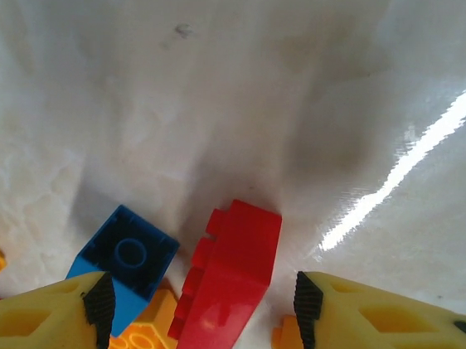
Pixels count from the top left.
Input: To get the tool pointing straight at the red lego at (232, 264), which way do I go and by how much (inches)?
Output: For a straight-on approach to the red lego at (232, 264), shift the end effector 0.3 in to the right and 0.1 in up.
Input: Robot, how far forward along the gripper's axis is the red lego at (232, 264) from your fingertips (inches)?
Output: The approach-axis offset between the TCP and the red lego at (232, 264) is 0.2 in.
